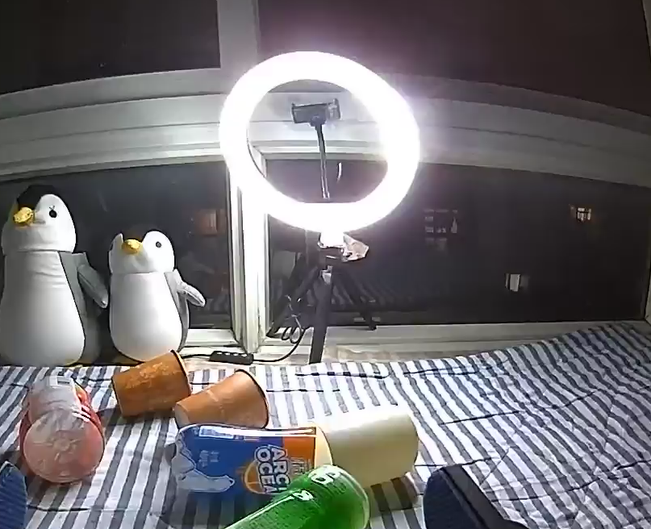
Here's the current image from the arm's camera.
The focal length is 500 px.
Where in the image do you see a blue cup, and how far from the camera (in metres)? No blue cup visible
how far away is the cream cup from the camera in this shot 0.420m
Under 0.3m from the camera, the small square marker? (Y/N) Can't see any small square marker
